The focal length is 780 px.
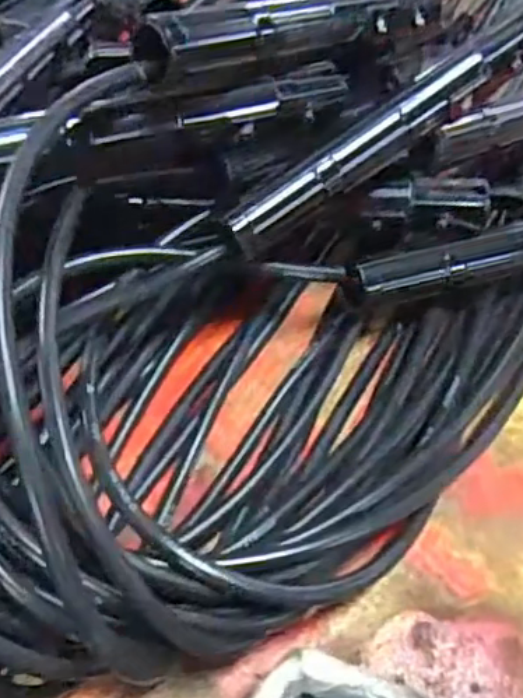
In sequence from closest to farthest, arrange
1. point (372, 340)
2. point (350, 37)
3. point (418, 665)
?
1. point (418, 665)
2. point (350, 37)
3. point (372, 340)

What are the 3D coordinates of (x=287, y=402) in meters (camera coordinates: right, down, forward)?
(0.013, 0.029, 0.422)

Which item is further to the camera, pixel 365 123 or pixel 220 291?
pixel 220 291

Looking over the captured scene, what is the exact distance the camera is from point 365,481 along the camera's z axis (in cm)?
37.8

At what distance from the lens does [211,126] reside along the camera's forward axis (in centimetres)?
37.1

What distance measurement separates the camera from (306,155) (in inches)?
15.78

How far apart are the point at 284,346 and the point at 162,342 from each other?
70mm

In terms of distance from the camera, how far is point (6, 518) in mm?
304

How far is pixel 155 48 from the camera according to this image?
1.091 feet

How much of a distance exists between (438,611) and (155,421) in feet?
0.554

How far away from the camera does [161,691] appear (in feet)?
1.132

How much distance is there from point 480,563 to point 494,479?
0.048 m

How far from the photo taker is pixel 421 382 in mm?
427

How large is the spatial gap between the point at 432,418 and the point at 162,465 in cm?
13.8

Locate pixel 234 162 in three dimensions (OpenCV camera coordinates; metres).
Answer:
(-0.014, -0.090, 0.387)

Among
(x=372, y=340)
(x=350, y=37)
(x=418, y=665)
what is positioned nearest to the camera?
(x=418, y=665)

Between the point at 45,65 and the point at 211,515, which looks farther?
the point at 45,65

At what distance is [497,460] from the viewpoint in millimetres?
425

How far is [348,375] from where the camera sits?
44.6 cm

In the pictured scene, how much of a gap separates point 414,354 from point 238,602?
18.6 cm

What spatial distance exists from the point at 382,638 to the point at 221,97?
26.2 cm

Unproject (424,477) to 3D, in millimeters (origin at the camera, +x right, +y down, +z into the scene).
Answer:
(79, 63, 387)

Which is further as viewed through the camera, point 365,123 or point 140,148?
point 365,123
